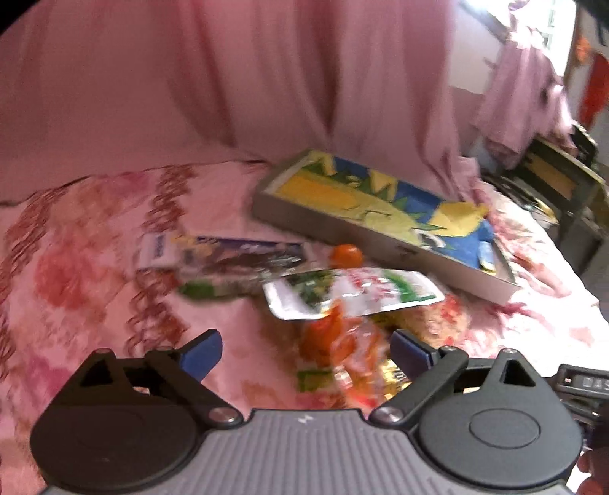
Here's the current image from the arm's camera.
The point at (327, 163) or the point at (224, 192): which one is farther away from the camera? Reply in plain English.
Comparing how far the point at (327, 163) and the point at (224, 192) are from the camera, the farther is the point at (327, 163).
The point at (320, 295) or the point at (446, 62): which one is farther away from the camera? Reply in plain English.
Comparing how far the point at (320, 295) and the point at (446, 62) are from the camera, the farther is the point at (446, 62).
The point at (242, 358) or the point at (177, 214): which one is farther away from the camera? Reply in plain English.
Comparing how far the point at (242, 358) and the point at (177, 214) are from the camera, the farther is the point at (177, 214).
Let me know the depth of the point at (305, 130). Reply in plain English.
In this image, the depth of the point at (305, 130) is roughly 51.6 cm.
